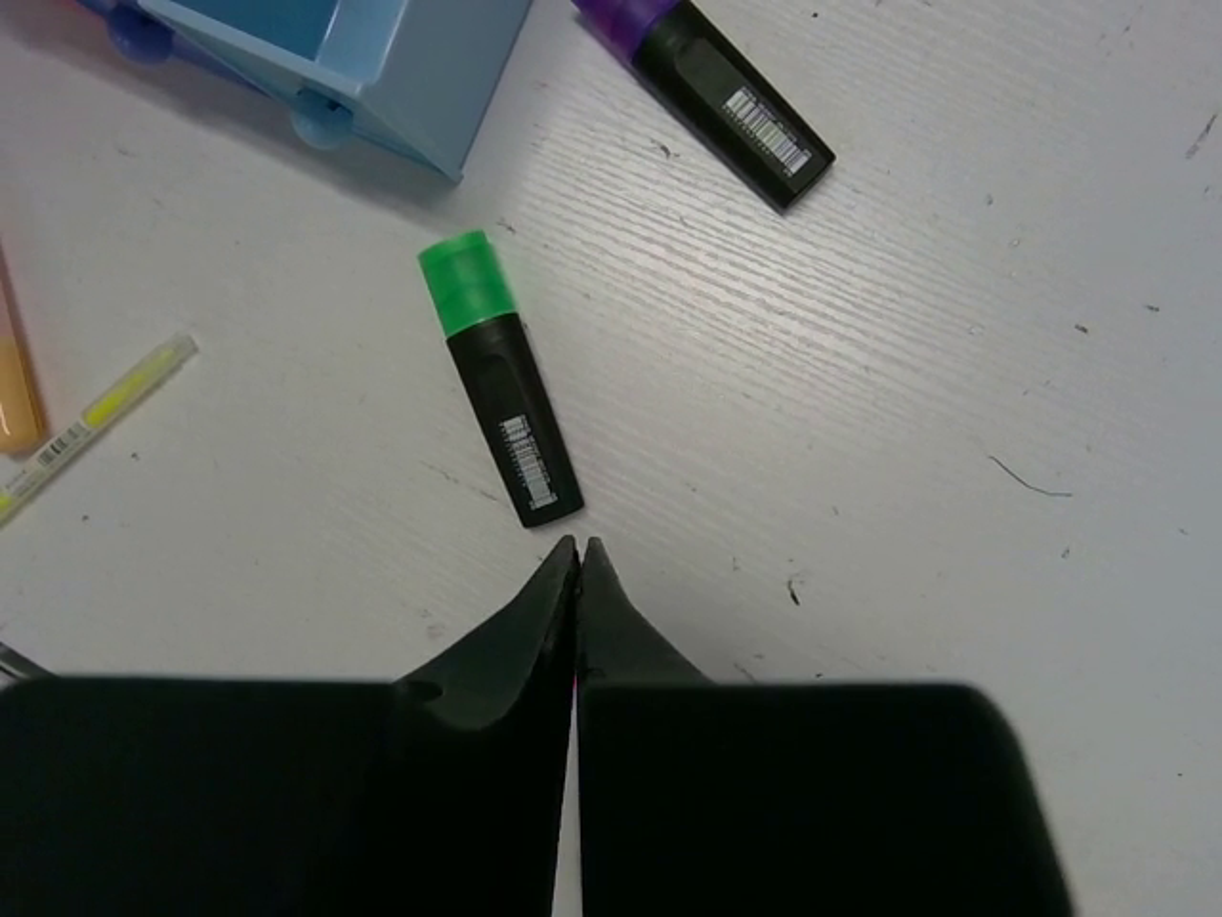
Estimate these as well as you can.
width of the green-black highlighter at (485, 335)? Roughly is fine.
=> 3 centimeters.
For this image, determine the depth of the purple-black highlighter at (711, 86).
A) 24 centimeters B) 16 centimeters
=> A
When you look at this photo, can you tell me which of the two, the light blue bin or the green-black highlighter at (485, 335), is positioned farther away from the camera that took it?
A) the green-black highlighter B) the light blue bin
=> A
